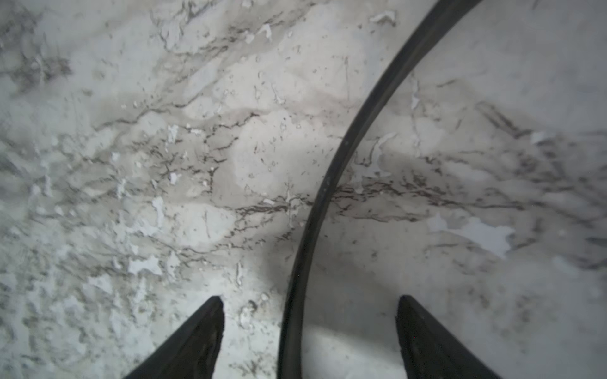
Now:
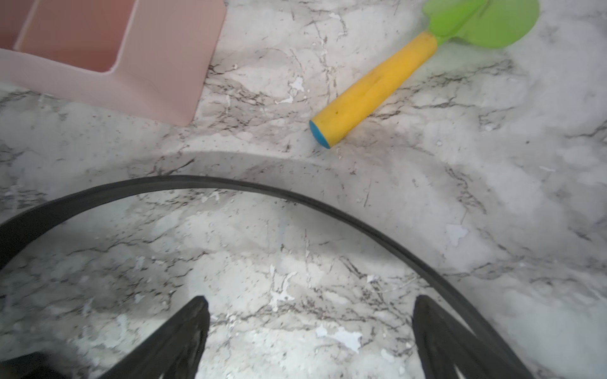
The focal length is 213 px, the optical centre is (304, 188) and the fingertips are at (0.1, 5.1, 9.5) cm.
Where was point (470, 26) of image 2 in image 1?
out of view
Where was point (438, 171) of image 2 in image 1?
out of view
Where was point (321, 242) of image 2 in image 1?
[442, 82]
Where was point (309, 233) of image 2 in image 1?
[418, 70]
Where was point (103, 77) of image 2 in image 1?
out of view
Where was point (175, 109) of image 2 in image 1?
out of view
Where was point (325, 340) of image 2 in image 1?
[443, 238]
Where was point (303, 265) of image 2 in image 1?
[408, 121]
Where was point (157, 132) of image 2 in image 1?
out of view
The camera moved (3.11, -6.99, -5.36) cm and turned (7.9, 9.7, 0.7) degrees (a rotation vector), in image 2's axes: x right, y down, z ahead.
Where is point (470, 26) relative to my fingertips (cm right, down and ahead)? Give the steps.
Same point in image 1: out of view, so can't triangulate
Depth: about 14.9 cm
Right of the camera: about 11.6 cm
Down from the camera: about -10.6 cm
From the fingertips = (right, down, depth) - fingertips = (11.6, -10.6, 14.9) - (0.1, 5.1, 9.5) = (11.5, -15.7, 5.4) cm
Between the fingers? no
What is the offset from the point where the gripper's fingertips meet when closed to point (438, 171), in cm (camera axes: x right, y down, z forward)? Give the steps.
Same point in image 1: out of view, so can't triangulate
Depth: about 16.4 cm
Right of the camera = (x - centre x) * depth / focal length = (438 - 304) * 16.4 / 213 = 10.3 cm
Down from the camera = (y - centre y) * depth / focal length = (171 - 188) * 16.4 / 213 = -1.3 cm
From the fingertips = (right, down, depth) - fingertips = (10.3, -1.3, 16.4) - (0.1, 5.1, 9.5) = (10.2, -6.4, 6.9) cm
Between the fingers? no
